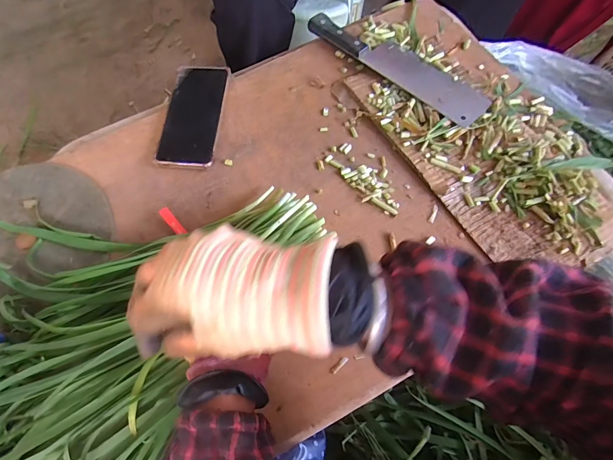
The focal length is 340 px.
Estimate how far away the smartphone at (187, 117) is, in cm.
44.7
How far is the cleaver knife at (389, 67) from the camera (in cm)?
46.2
